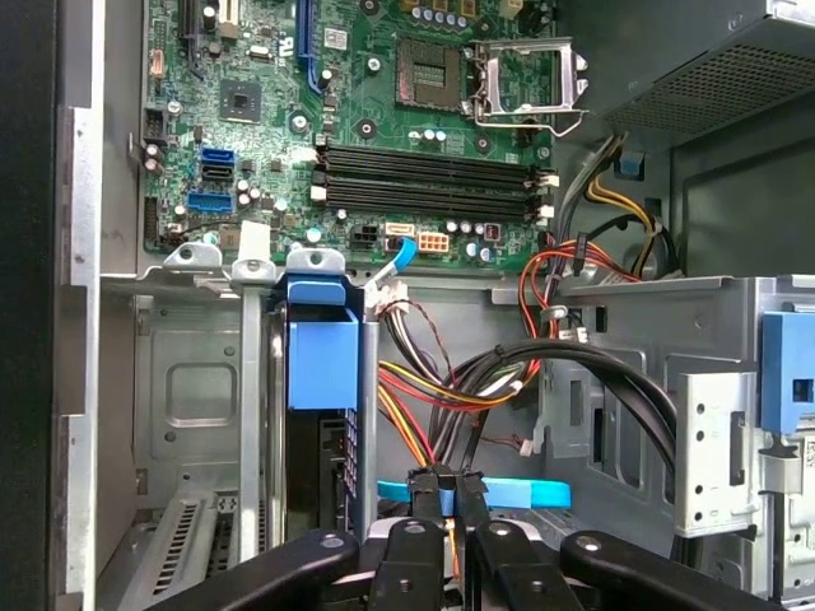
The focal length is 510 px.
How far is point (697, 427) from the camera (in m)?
0.186
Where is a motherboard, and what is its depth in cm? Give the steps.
Location: (315, 120)
Edges: (141, 136), (549, 136)
Apparent size = 549 − 141 = 408 px
Actual size ≈ 24.4 cm
Distance = focal length × actual size / apparent size = 510 × 24.4 / 408 = 30.5 cm
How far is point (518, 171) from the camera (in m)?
0.321
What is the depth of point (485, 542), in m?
0.110
